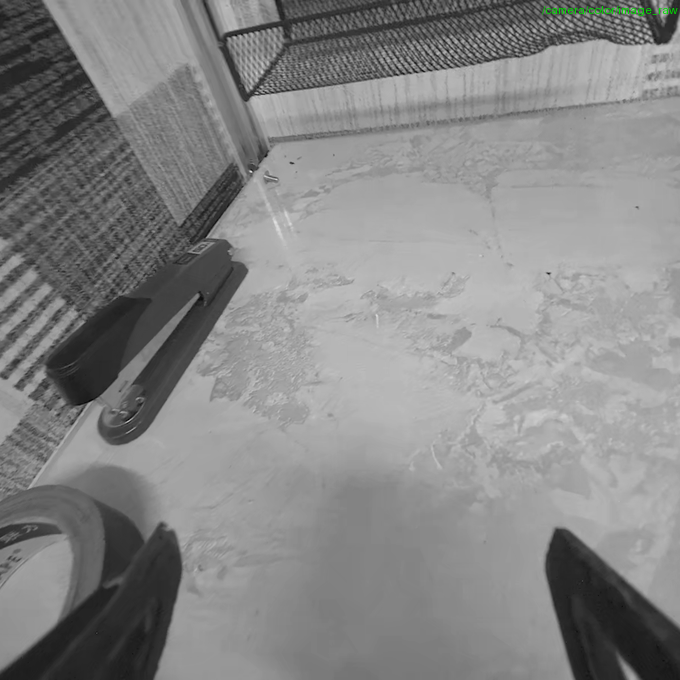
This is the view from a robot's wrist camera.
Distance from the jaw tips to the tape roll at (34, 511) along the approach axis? ~0.066 meters.
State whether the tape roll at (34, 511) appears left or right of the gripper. Left.
